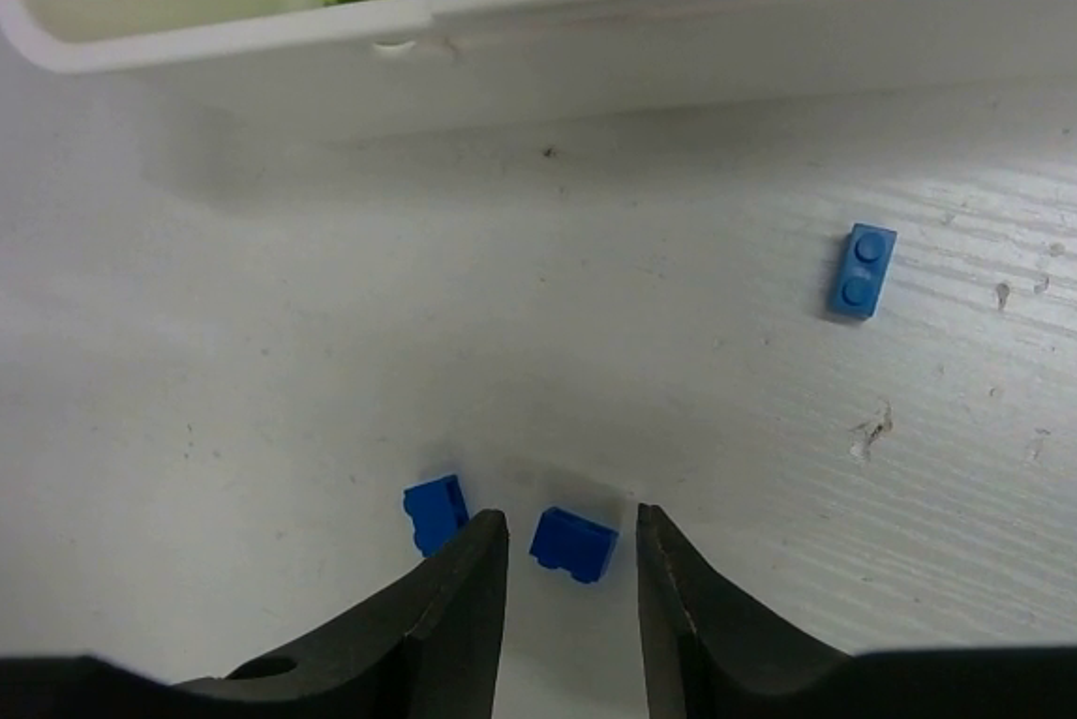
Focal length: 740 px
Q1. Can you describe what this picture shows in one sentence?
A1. A dark two-fingered gripper is over a pale surface with three small blue toy bricks on it, and part of a white container is visible along the top edge.

Q2. Between the two-stud plate at pixel (860, 273) and the desk at pixel (743, 404), how far is it, in cm? No need to be exact. Number only.
A2. 3

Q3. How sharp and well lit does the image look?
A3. It is a little soft and dim, with muted light and soft shadows, but the main objects are still clear.

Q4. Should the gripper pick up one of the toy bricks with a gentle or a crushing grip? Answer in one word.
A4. Gentle

